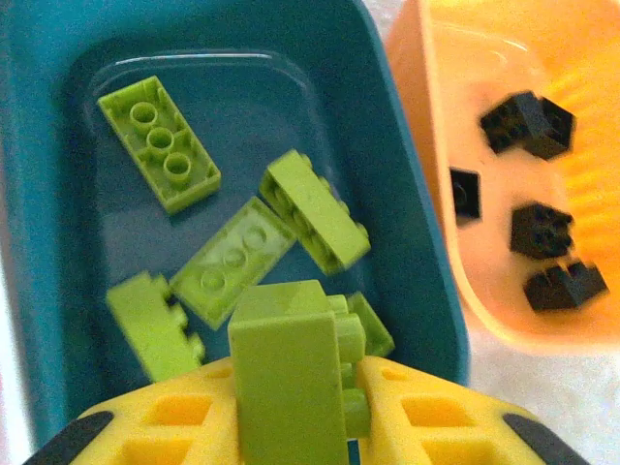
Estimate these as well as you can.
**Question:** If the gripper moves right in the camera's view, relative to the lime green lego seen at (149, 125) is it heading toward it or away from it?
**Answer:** Away from it

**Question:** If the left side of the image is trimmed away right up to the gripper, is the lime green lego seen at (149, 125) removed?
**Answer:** Yes

